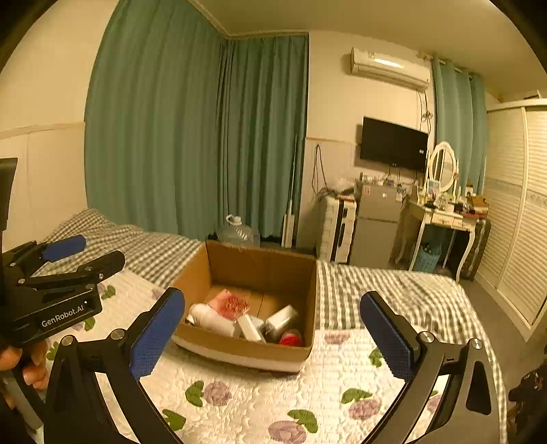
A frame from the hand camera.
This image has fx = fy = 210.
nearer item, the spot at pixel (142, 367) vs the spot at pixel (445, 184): spot at pixel (142, 367)
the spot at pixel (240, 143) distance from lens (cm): 209.2
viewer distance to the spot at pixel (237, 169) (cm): 218.4
